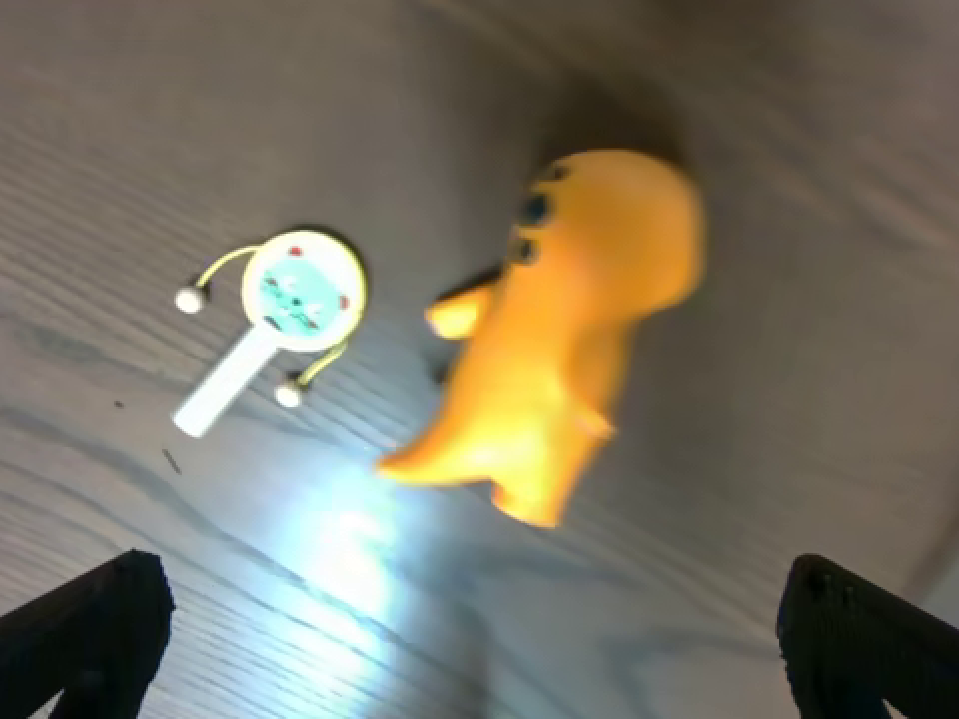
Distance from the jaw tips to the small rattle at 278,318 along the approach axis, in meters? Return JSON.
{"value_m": 0.182}
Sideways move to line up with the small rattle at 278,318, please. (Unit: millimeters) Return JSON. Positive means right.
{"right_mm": -78}
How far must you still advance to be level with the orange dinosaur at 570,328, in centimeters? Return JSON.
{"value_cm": 13.1}
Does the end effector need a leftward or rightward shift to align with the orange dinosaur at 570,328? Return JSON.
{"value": "right"}
